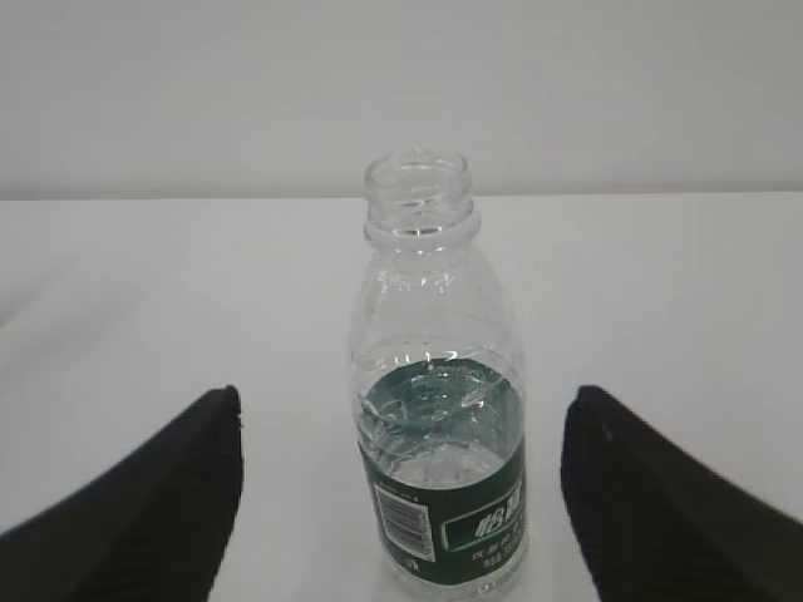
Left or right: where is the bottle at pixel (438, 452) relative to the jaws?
Easy: right.
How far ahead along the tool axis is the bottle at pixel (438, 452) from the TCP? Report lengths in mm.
52mm along the approach axis.
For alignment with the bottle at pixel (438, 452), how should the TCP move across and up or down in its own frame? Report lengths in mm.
It's 13mm right and 55mm down.
